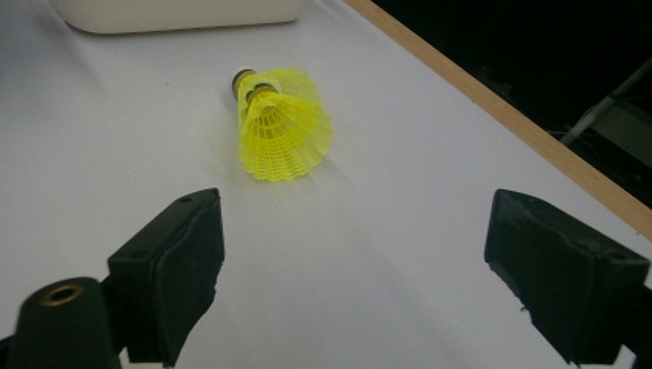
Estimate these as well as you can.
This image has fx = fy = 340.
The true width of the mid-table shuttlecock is 63 mm.
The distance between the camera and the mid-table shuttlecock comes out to 253 mm.
